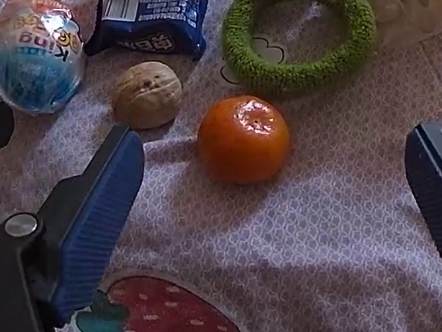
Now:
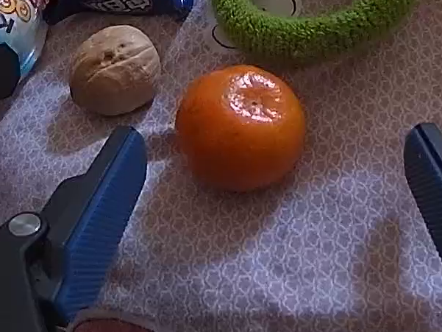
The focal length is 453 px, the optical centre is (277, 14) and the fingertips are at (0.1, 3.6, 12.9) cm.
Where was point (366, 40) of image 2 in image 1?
[334, 82]
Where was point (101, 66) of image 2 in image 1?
[140, 91]
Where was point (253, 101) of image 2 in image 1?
[255, 119]
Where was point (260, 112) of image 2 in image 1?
[259, 127]
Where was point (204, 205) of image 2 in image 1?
[215, 193]
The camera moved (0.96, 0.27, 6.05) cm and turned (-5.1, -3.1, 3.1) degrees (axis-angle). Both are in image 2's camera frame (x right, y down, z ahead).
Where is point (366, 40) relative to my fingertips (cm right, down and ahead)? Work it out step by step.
Match in image 1: (334, 82)
Lens distortion: small
Corrected for the turn = (334, 82) rotated by (5.1, 3.1, -3.1) degrees = (361, 38)
Shift in x = 361 - 366 = -5 px, too small to triangulate
Depth ~ 14.1 cm
Right of the camera = (x - centre x) * depth / focal length = (366 - 277) * 14.1 / 453 = 2.8 cm
Down from the camera = (y - centre y) * depth / focal length = (40 - 14) * 14.1 / 453 = 0.8 cm
Offset = (right, down, depth) - fingertips = (2.8, 0.8, 14.1) - (0.1, 3.6, 12.9) = (2.7, -2.8, 1.2) cm
Between the fingers? no
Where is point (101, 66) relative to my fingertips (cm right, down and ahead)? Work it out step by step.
Match in image 1: (140, 91)
Lens distortion: noticeable, but triangulation still works here
Corrected for the turn = (140, 91) rotated by (5.1, 3.1, -3.1) degrees = (171, 56)
Shift in x = 171 - 101 = 70 px
Pixels from centre = 171 - 277 = -106 px
Depth = (focal length * move right - pixels from centre * move ahead) / shift = (453 * 0.96 - (-106) * 6.05) / 70 = (434.88 - (-641.3)) / 70 = 1076.18 / 70 = 15.4 cm
Right of the camera ~ -6.4 cm
Down from the camera ~ 1.9 cm
Offset = (right, down, depth) - fingertips = (-6.4, 1.9, 15.4) - (0.1, 3.6, 12.9) = (-6.5, -1.7, 2.5) cm
Between the fingers? no
